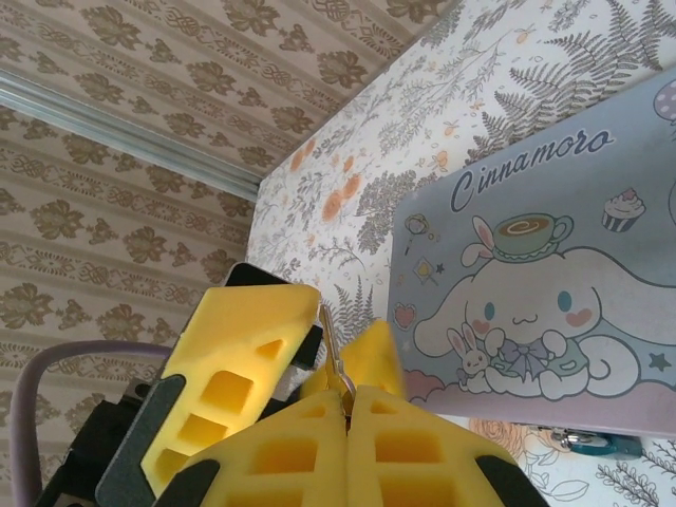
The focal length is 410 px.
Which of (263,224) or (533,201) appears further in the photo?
(263,224)

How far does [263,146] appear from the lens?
2.475 feet

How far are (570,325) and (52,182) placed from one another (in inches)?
30.17

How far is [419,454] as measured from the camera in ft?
0.235

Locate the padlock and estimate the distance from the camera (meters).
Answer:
(586,442), 0.171 meters

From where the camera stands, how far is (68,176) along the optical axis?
67.7 cm

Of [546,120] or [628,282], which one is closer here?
[628,282]

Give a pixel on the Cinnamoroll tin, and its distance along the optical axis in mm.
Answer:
(528, 264), 177 mm

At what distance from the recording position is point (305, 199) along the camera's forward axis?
1.916 ft

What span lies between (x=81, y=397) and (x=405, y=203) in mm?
614

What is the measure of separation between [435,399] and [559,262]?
8.5cm

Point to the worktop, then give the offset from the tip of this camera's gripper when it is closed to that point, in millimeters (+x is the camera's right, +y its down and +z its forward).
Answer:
(423,106), offset (81, -183, 319)

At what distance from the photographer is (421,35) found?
479mm

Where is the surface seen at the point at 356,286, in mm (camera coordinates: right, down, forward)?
(15, 34, 415)

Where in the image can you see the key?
(333, 343)

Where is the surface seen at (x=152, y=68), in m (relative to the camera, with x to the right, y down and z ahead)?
(-0.276, -0.271, 0.599)

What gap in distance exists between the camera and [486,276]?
0.634 ft

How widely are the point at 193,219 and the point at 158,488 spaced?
2.409ft

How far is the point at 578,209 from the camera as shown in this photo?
165 millimetres

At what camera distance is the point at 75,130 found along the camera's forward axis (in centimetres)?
69.6
